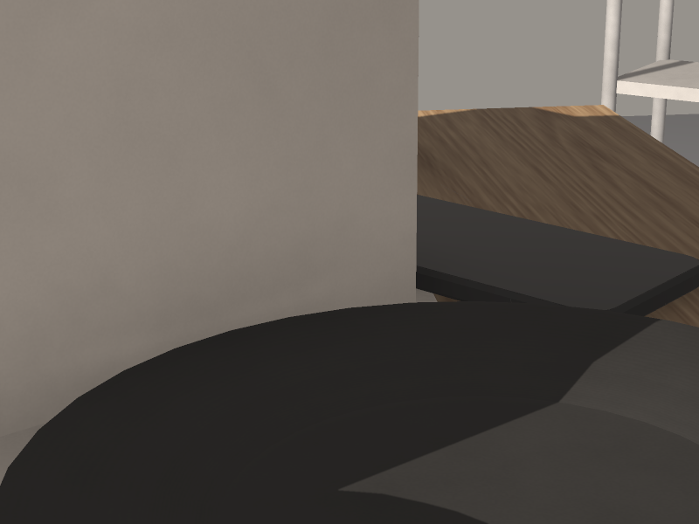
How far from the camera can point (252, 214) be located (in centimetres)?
37.1

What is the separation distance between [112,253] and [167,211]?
19mm

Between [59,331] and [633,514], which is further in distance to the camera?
[59,331]

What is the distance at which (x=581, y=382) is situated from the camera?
0.35 metres

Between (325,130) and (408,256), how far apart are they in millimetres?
57

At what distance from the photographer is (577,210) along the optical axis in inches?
21.17

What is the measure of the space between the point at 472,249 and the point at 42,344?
17.5cm

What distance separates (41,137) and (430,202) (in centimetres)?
22.2

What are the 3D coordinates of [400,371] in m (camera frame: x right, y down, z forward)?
(0.014, 0.030, 0.356)

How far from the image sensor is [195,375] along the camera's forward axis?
343 millimetres

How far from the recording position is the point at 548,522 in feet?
0.94

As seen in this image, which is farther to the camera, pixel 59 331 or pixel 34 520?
pixel 59 331

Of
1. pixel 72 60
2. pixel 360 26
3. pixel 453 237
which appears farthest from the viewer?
pixel 453 237

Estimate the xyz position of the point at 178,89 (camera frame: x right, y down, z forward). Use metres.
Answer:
(-0.046, -0.046, 0.345)

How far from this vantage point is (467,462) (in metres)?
0.31

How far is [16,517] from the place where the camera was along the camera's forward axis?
270mm

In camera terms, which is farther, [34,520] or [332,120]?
[332,120]

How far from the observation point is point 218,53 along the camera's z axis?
0.35m

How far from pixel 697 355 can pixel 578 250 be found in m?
0.11

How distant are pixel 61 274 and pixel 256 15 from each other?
89 millimetres

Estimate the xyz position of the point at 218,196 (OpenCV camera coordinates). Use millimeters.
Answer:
(-37, -19, 362)

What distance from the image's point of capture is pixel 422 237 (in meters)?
0.47

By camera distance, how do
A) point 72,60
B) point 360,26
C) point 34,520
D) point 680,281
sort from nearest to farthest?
1. point 34,520
2. point 72,60
3. point 360,26
4. point 680,281
